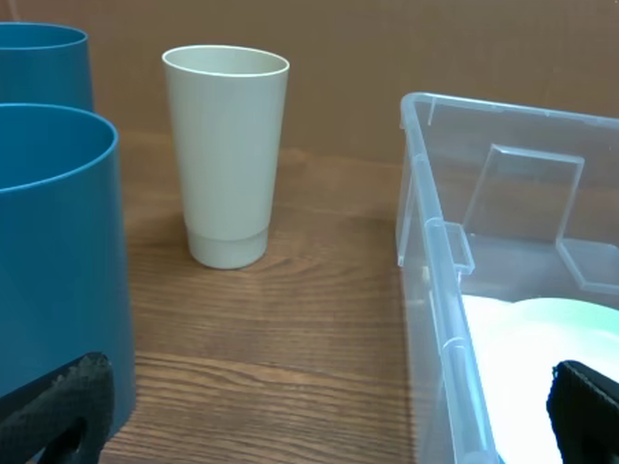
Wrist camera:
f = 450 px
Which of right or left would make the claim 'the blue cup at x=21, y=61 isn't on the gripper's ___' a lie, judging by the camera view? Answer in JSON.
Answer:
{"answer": "left"}
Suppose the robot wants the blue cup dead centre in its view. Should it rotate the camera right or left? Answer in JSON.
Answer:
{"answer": "left"}
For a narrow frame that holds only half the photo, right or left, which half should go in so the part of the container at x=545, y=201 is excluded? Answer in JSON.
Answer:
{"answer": "left"}
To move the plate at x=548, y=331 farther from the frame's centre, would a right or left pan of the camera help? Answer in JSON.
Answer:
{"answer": "left"}
